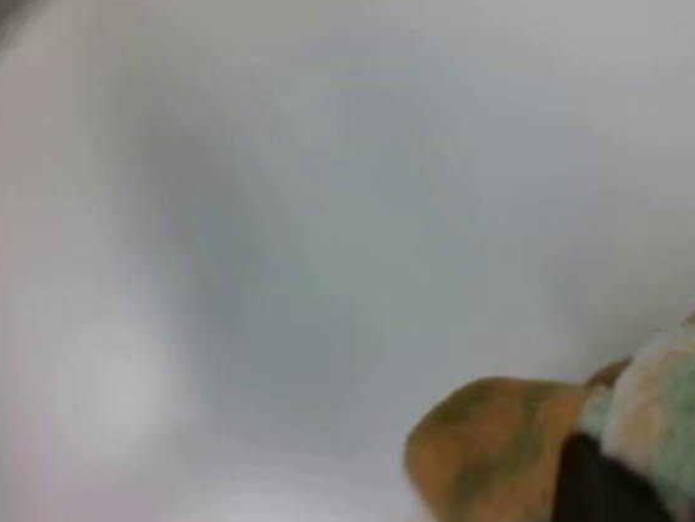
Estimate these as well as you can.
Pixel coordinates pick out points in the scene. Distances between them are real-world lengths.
Measured point to point, pixel 514,46 and pixel 402,320 are 9 cm apart.
Measured point to point, pixel 345,100 and pixel 602,88 are 8 cm apart.
Measured point to point, pixel 694,262 and pixel 472,51 are 9 cm apart.
The estimated depth of pixel 575,220 from the camera is 21 cm.
Between pixel 694,262 and pixel 402,320, the one lying at greater depth is pixel 402,320.
Pixel 602,88 has a depth from the camera of 21 cm.
The distance from the camera to pixel 472,51 is 23 cm.
